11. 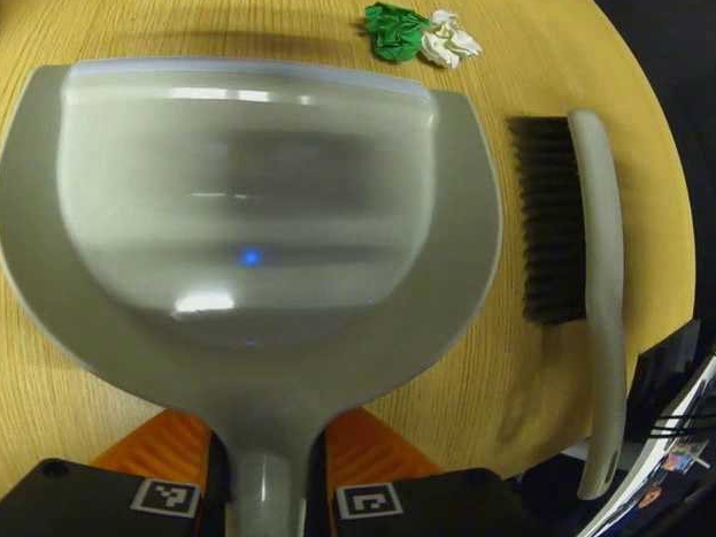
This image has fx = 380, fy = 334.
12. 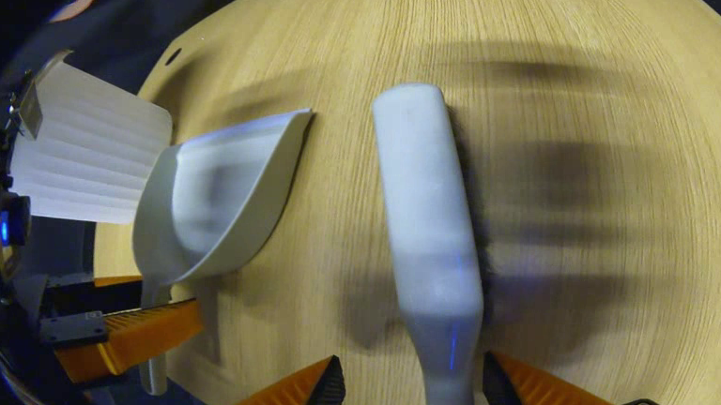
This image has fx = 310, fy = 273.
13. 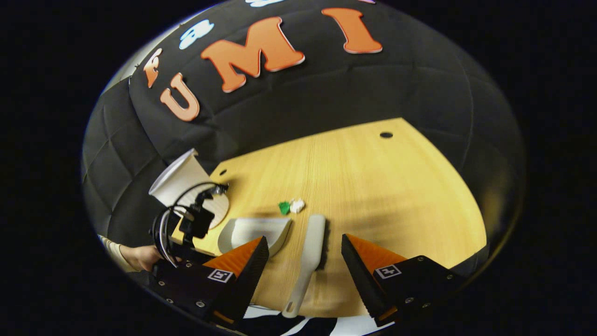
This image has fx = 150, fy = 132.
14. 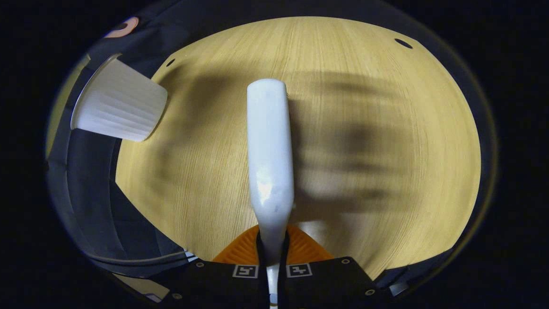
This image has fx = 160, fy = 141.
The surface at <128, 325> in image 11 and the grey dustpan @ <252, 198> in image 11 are 0.080 metres apart.
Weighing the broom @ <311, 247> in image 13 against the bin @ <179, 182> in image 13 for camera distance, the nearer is the broom.
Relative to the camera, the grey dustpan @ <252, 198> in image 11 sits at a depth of 0.149 metres.
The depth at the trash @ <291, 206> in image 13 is 0.362 metres.
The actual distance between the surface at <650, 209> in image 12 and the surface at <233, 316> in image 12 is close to 0.270 metres.
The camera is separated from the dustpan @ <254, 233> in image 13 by 0.343 metres.
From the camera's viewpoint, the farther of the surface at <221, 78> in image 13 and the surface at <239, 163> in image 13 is the surface at <239, 163> in image 13.
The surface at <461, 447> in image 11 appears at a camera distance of 0.213 metres.
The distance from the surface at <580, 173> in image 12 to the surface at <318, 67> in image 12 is 0.186 metres.
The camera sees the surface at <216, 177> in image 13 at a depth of 0.702 metres.
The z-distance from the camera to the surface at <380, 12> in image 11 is 0.167 metres.
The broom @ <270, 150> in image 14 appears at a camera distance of 0.101 metres.
